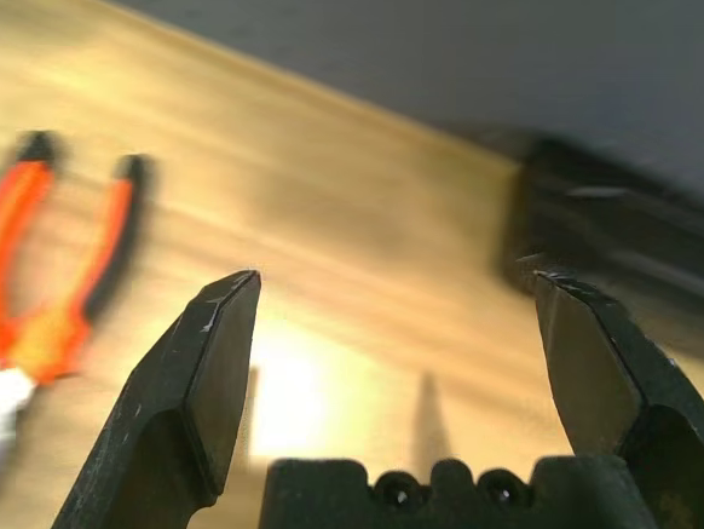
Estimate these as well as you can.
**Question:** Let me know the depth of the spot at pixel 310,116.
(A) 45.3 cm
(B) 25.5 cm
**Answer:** (B) 25.5 cm

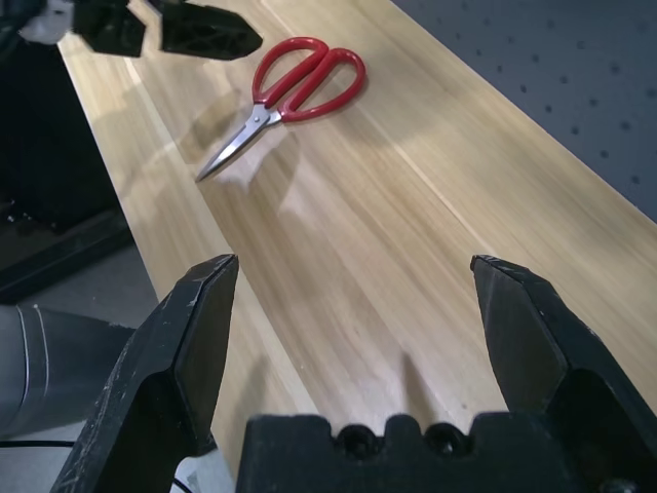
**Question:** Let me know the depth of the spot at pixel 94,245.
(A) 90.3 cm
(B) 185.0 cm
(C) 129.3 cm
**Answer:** (A) 90.3 cm

